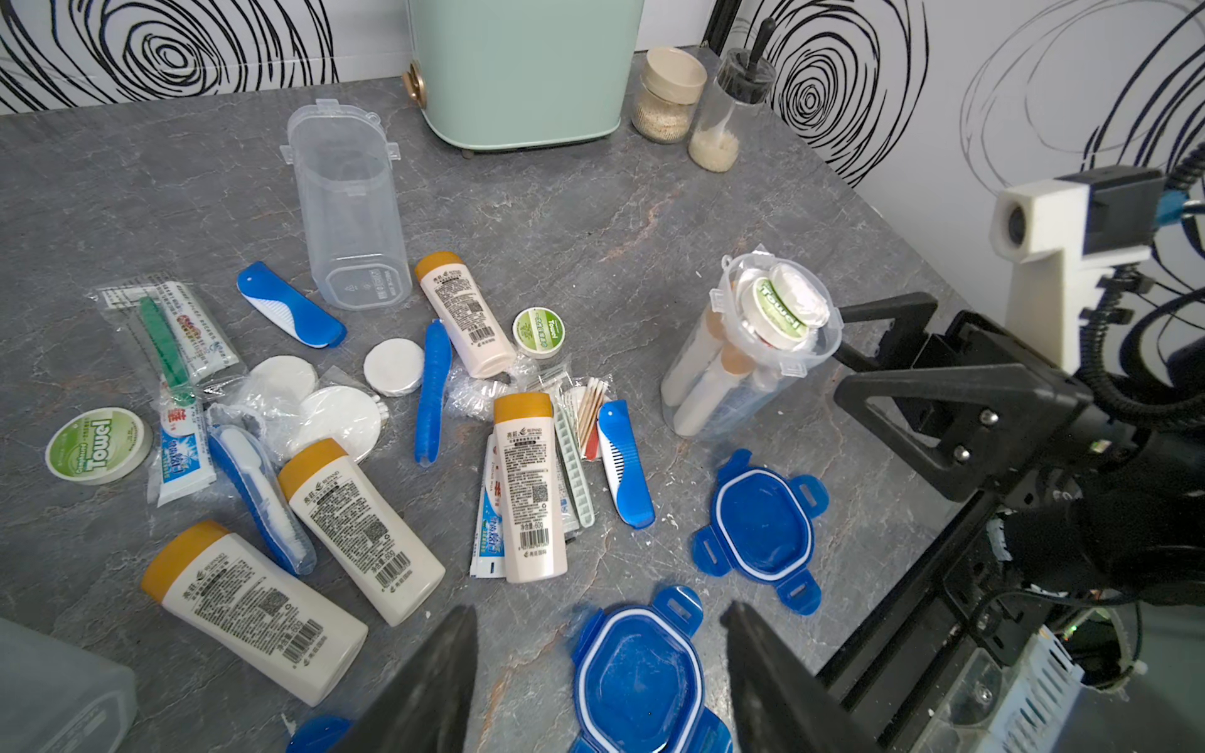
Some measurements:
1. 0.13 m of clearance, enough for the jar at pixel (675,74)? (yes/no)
yes
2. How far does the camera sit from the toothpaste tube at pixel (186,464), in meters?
0.254 m
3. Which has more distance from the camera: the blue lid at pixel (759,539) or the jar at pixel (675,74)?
the jar
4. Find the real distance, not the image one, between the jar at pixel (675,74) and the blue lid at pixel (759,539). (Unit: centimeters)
49.3 cm
